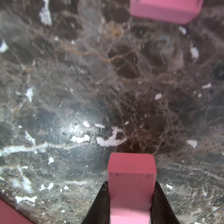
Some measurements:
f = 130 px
### Please report the distance between the lens and the pink block at (131, 170). Measure in m. Just the number.
0.073

### How far is the spot at pixel (216, 133) from me, looking through this camera? Measure in m. Just the number.
0.076

### Need depth of the spot at pixel (45, 65) from the camera. Measure in m. Just the number.
0.078

### does the camera sit more than 0.2 metres from the spot at pixel (106, 177)
(yes/no)
No.

### Next, the distance between the spot at pixel (65, 30) and the pink block at (131, 170). Measure in m. Just the number.
0.080

### How far into the scene is the spot at pixel (222, 101), counting from the camera? Measure in m. Just the number.
0.069

